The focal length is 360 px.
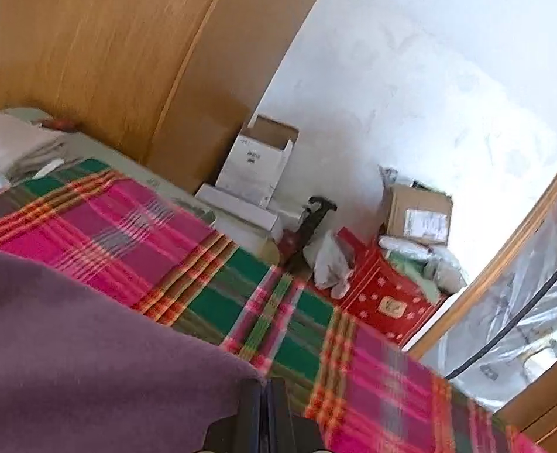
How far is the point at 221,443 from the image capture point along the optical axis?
77 mm

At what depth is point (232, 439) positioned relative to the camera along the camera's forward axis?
78 mm

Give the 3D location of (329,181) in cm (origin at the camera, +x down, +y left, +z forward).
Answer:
(-15.2, -16.9, 119.6)

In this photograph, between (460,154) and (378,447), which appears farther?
(460,154)

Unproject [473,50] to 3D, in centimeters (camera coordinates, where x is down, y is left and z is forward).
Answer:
(-58.7, -60.7, 92.2)

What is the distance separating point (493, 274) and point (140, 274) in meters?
1.233

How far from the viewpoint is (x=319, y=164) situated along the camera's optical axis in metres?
1.184

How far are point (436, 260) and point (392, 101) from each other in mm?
510

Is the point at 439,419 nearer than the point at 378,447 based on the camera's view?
No

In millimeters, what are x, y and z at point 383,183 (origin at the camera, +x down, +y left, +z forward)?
(-148, -341, 1140)

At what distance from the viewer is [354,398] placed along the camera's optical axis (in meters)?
0.255

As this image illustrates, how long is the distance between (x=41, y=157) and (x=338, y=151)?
2.984 ft

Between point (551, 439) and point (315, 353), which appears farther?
point (551, 439)

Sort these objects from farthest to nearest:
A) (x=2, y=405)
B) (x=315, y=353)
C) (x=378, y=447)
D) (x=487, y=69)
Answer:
(x=487, y=69) > (x=315, y=353) > (x=378, y=447) > (x=2, y=405)

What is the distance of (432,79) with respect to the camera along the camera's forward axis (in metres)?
0.998

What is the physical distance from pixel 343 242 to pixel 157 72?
78.9cm

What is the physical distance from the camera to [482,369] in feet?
5.054

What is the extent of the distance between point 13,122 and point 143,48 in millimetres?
281

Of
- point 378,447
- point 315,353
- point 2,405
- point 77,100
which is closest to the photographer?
point 2,405

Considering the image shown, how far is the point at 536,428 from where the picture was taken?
1.178 meters

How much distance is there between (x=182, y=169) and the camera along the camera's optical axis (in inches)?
35.33

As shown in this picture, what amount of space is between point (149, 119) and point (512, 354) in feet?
6.077

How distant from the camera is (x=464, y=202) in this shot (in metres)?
1.118
